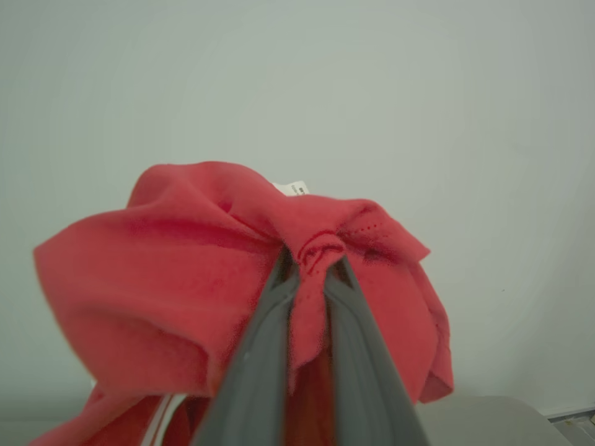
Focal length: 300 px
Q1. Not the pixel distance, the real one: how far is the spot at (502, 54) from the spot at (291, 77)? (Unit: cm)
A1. ~34.1 cm

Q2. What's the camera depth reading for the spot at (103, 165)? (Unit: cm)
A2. ~39.0 cm

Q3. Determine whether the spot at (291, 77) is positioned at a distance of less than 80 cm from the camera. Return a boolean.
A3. True

